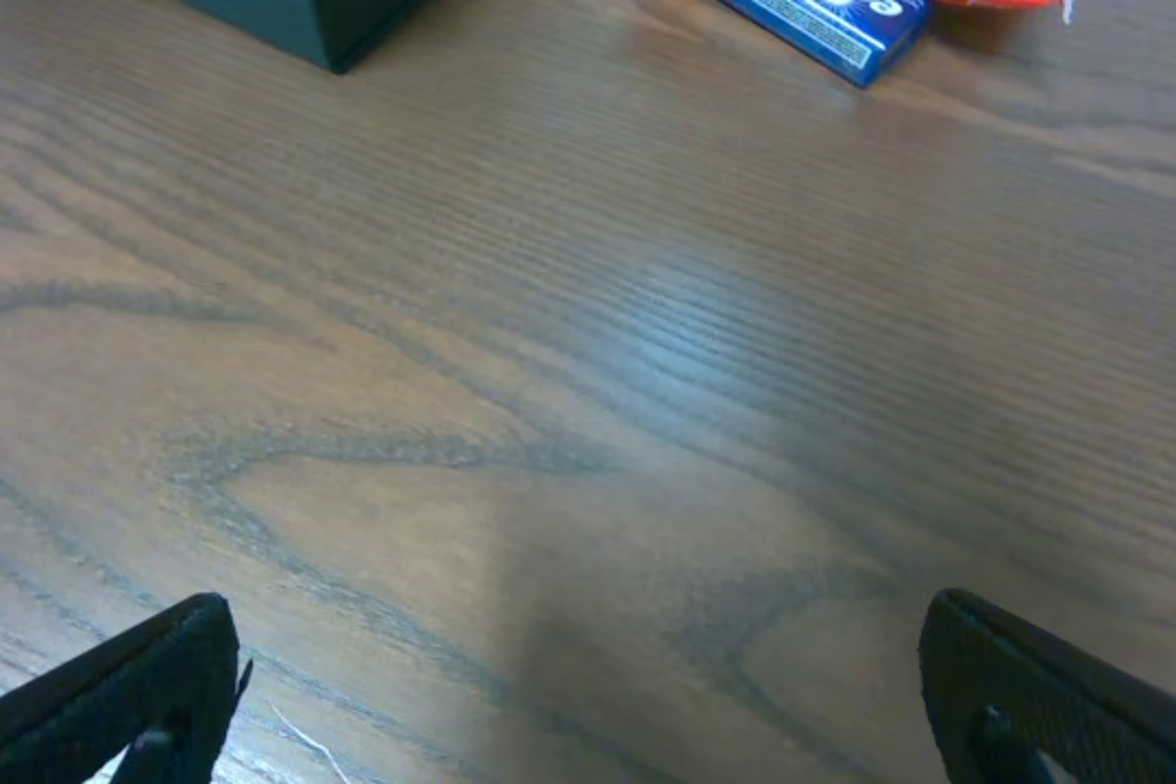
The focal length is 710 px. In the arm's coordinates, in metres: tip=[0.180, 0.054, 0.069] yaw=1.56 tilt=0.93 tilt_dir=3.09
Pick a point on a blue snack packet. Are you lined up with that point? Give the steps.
Blue snack packet: pixel (852, 33)
Spot straight below the gripper: (548, 701)
Offset right in the picture ~ 0.105 m
Offset up in the picture ~ 0.223 m
Picture right, in the arm's axes = (cos(yaw), sin(yaw)) = (cos(1.56), sin(1.56)) = (0.011, 1.000)
Picture up, in the arm's axes = (-sin(yaw), cos(yaw)) = (-1.000, 0.011)
Move = offset right * picture right + offset up * picture up = 0.105 * (0.011, 1.000) + 0.223 * (-1.000, 0.011) = (-0.222, 0.107) m
Target = tip + move = (0.180, 0.054) + (-0.222, 0.107) = (-0.042, 0.161) m
Length of the move = sqrt((-0.222)**2 + 0.107**2) = 0.246 m
Lined up (within 0.02 m)? 0.246 >= 0.02, so no
